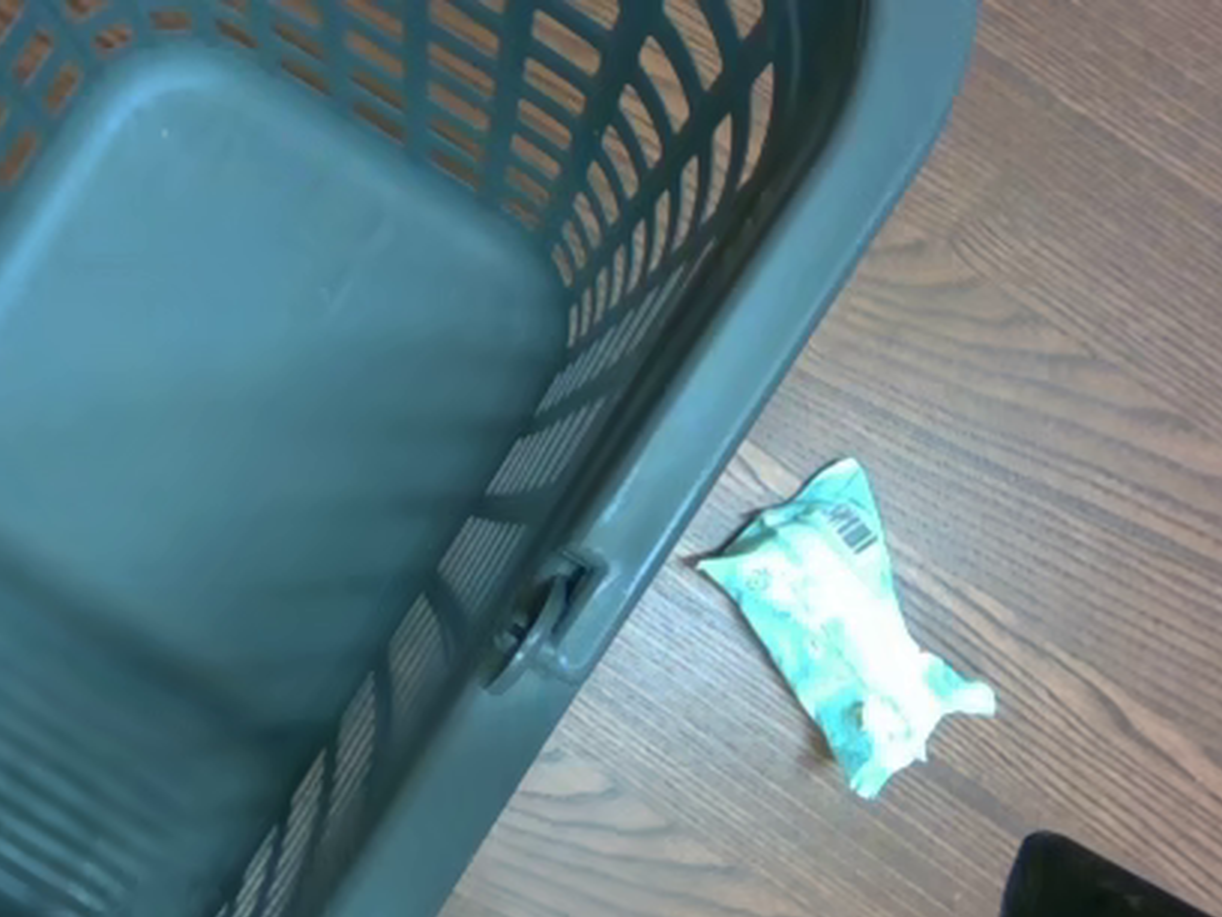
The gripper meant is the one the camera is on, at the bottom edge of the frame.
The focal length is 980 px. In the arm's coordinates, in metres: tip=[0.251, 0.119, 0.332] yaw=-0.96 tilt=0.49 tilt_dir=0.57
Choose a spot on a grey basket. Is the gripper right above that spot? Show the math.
Grey basket: pixel (238, 319)
Where the gripper would land: (462, 756)
Error right in the picture: about -0.095 m
Error up in the picture: about 0.140 m
Picture right, in the arm's axes = (cos(yaw), sin(yaw)) = (cos(-0.96), sin(-0.96)) = (0.574, -0.819)
Picture up, in the arm's axes = (-sin(yaw), cos(yaw)) = (0.819, 0.574)
Move = error right * picture right + error up * picture up = -0.095 * (0.574, -0.819) + 0.140 * (0.819, 0.574) = (0.060, 0.158) m
Goal = tip + move = (0.251, 0.119) + (0.060, 0.158) = (0.311, 0.277) m
Distance to move = sqrt(0.060^2 + 0.158^2) = 0.169 m
Lined up (within 0.02 m)? 0.169 >= 0.02, so no
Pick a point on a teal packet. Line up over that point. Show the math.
Teal packet: pixel (804, 567)
Where the gripper would land: (462, 756)
Error right in the picture: about 0.157 m
Error up in the picture: about 0.036 m
Picture right, in the arm's axes = (cos(yaw), sin(yaw)) = (cos(-0.96), sin(-0.96)) = (0.574, -0.819)
Picture up, in the arm's axes = (-sin(yaw), cos(yaw)) = (0.819, 0.574)
Move = error right * picture right + error up * picture up = 0.157 * (0.574, -0.819) + 0.036 * (0.819, 0.574) = (0.120, -0.108) m
Goal = tip + move = (0.251, 0.119) + (0.120, -0.108) = (0.371, 0.011) m
Distance to move = sqrt(0.120^2 + (-0.108)^2) = 0.161 m
Lined up to begin with (within 0.02 m)? 0.161 >= 0.02, so no
